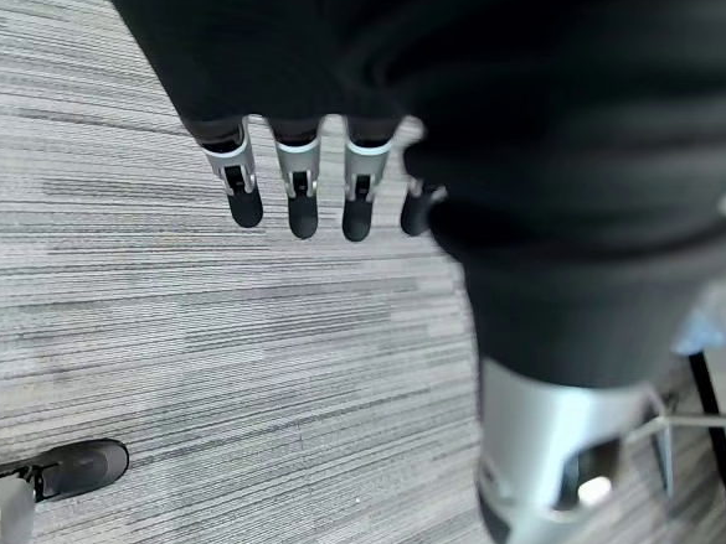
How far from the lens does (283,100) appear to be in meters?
0.09

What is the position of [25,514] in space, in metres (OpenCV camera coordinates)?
(-0.306, 0.221, 0.335)

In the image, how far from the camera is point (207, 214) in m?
0.66

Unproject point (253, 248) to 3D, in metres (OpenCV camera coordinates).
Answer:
(-0.191, -0.041, 0.680)

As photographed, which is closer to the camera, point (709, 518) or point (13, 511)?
point (13, 511)

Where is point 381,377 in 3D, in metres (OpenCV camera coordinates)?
(0.036, 0.205, 0.739)

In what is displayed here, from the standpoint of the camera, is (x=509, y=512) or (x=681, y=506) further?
(x=681, y=506)

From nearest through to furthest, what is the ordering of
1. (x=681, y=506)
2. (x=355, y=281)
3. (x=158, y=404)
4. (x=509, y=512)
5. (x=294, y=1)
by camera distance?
1. (x=294, y=1)
2. (x=509, y=512)
3. (x=158, y=404)
4. (x=355, y=281)
5. (x=681, y=506)

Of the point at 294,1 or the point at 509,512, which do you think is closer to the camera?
the point at 294,1

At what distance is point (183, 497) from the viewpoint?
21.09 inches

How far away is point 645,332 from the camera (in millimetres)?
62

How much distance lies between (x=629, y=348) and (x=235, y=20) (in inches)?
3.47

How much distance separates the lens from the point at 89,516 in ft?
1.58

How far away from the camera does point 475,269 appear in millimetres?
69

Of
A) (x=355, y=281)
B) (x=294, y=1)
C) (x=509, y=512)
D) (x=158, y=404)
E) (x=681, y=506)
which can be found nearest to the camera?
(x=294, y=1)

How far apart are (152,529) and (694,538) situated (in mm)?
1589

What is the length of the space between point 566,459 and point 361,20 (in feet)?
0.28

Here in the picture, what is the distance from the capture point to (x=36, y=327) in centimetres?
50.9

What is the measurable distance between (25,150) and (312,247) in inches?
17.30

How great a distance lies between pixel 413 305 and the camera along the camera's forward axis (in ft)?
2.70

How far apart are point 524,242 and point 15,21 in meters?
0.84

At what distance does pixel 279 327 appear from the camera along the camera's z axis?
667 mm

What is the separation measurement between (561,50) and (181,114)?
0.296ft
